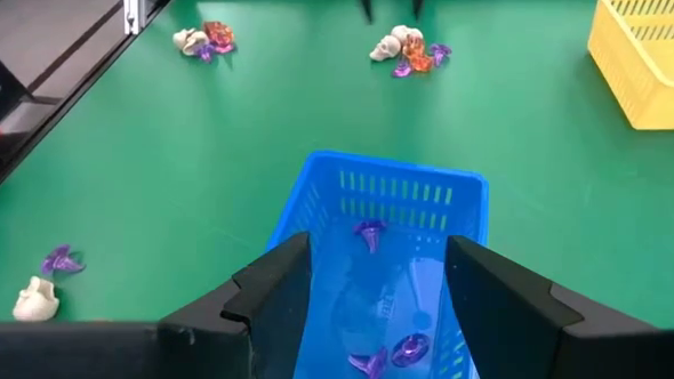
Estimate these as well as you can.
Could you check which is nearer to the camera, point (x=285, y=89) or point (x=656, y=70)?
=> point (x=656, y=70)
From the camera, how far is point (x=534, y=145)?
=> about 306 mm
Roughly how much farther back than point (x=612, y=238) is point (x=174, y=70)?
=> about 179 mm
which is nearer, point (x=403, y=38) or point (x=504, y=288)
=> point (x=504, y=288)
